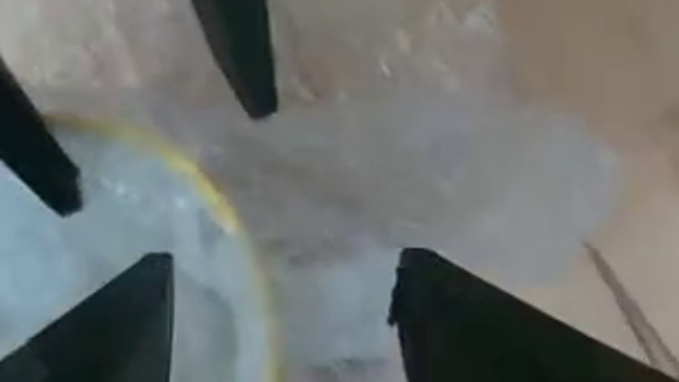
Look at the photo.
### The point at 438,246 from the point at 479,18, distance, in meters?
approximately 0.073 m

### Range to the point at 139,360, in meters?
approximately 0.076 m

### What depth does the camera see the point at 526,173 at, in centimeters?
approximately 22.5 cm

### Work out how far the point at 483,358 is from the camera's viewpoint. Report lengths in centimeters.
approximately 8.3 cm

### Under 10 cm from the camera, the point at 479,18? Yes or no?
no

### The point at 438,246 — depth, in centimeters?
approximately 22.3 cm

